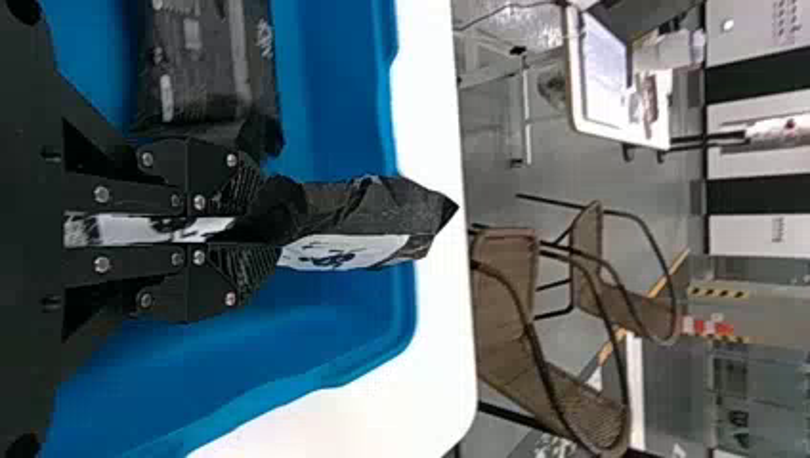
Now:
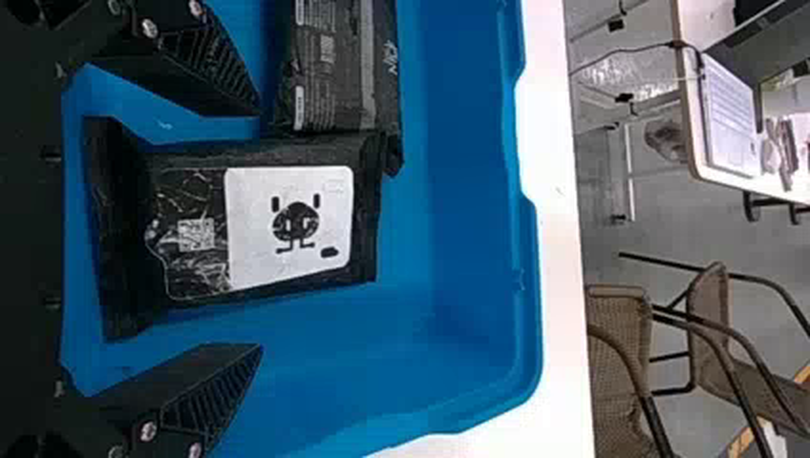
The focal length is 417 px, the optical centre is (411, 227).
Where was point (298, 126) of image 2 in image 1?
[168, 118]
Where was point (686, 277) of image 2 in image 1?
[571, 215]
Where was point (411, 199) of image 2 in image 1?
[297, 175]
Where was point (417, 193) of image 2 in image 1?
[303, 169]
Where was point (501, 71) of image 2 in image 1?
[376, 55]
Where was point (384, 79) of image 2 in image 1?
[259, 62]
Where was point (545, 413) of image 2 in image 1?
[432, 352]
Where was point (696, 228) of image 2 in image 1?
[582, 169]
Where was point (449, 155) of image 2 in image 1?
[332, 132]
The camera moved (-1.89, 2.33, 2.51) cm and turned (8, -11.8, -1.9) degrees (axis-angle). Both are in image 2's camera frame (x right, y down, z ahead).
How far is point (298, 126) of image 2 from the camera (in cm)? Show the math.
Match in image 1: (168, 118)
Lens distortion: small
Corrected for the turn = (168, 118) rotated by (-8, 11.8, 1.9) degrees = (279, 180)
Shift in y = 180 - 126 = 54 px
Pixels from centre = 180 - 227 = -47 px
Depth = (focal length * move down - pixels from centre * move ahead) / shift = (417 * 2.33 - (-47) * 2.51) / 54 = (971.61 - (-117.97)) / 54 = 1089.58 / 54 = 20.2 cm
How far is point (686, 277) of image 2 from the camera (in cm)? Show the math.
Match in image 1: (571, 215)
Lens distortion: small
Corrected for the turn = (571, 215) rotated by (-8, 11.8, 1.9) degrees = (681, 283)
Shift in y = 283 - 277 = 6 px, too small to triangulate
Depth ≈ 255.2 cm
